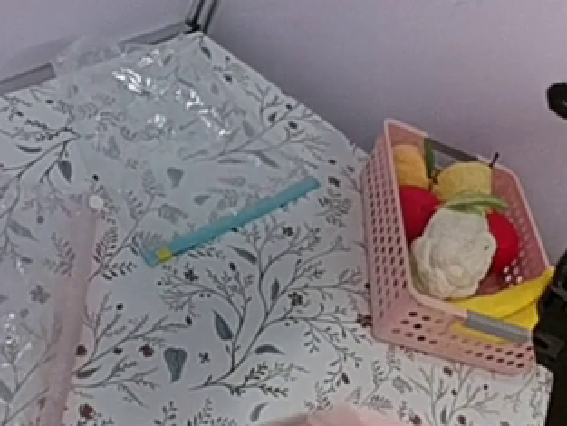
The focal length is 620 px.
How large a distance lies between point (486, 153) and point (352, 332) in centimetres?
35.7

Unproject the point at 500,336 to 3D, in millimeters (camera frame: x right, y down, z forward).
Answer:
(210, 120, 567)

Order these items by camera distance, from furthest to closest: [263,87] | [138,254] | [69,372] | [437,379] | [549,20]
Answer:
[263,87] → [549,20] → [437,379] → [138,254] → [69,372]

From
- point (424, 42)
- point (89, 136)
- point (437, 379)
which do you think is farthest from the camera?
point (424, 42)

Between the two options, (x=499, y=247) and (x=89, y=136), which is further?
(x=499, y=247)

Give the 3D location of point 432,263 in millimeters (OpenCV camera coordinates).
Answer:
(150, 52, 611)

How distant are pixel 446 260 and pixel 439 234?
2.7cm

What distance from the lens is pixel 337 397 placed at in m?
0.534

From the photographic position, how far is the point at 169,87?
75.3 centimetres

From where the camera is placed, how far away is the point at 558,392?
0.235m

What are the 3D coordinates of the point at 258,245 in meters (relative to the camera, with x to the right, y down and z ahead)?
(-0.026, 0.033, 0.628)

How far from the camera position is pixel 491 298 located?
641 mm

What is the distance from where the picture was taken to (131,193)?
23.80 inches

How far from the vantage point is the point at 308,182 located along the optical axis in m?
0.739

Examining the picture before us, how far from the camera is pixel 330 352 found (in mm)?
569

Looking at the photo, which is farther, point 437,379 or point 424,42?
point 424,42

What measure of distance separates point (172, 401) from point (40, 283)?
0.485ft

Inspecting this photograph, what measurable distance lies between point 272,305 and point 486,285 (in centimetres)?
26.3

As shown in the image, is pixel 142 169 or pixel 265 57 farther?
pixel 265 57

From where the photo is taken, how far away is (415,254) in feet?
2.030

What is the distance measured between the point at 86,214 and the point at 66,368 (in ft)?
0.547

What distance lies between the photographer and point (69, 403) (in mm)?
429

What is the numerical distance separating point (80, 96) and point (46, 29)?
0.093 meters
